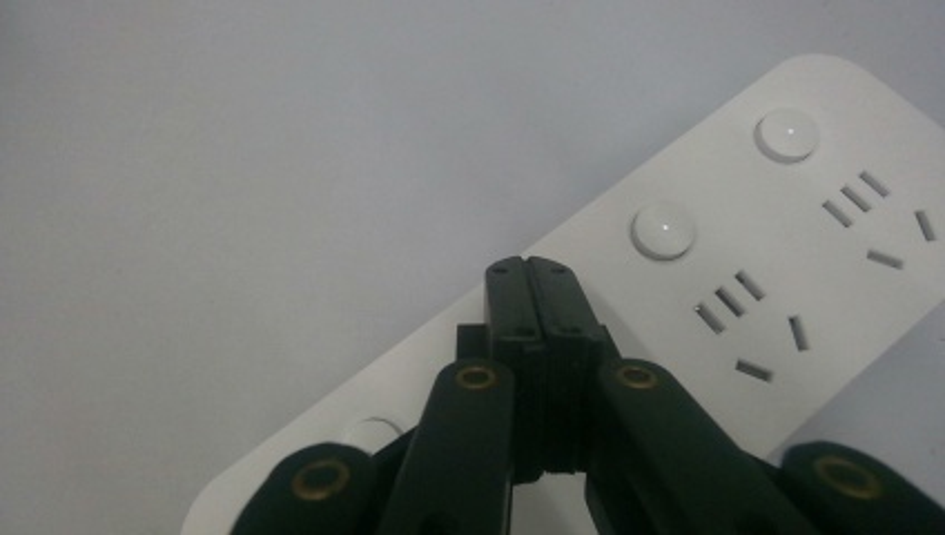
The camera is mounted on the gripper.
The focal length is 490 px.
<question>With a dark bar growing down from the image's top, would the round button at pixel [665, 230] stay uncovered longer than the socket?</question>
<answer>no</answer>
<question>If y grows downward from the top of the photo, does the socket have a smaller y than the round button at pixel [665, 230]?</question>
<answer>no</answer>
